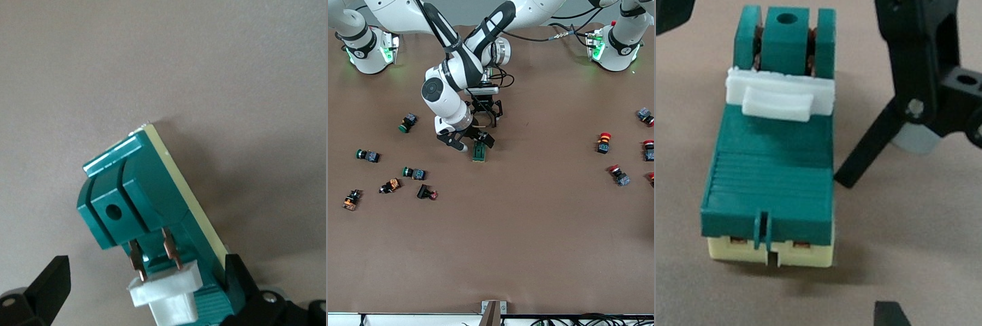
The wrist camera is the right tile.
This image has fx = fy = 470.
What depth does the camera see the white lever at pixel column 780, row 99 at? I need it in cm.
15.6
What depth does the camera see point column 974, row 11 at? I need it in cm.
30.2
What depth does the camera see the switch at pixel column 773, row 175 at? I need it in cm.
15.8
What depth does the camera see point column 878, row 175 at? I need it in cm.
20.2
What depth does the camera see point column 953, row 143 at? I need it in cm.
21.8
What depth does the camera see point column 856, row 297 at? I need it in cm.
16.3
